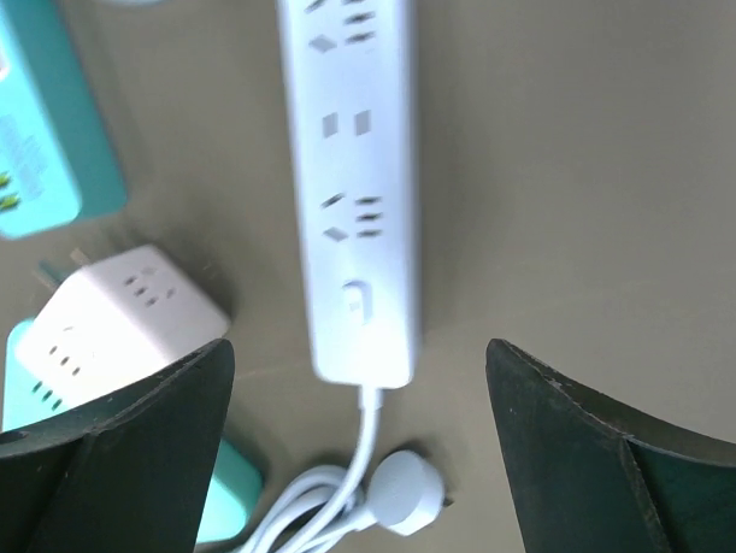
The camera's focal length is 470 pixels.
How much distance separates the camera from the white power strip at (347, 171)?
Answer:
183 mm
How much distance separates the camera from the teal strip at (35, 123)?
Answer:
197 mm
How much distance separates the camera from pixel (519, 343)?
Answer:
220 mm
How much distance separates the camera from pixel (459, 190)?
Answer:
205 mm
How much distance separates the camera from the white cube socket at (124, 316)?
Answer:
190 mm
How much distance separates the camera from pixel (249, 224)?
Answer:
226 mm
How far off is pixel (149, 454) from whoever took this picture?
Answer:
90 mm
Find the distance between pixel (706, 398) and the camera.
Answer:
212 mm
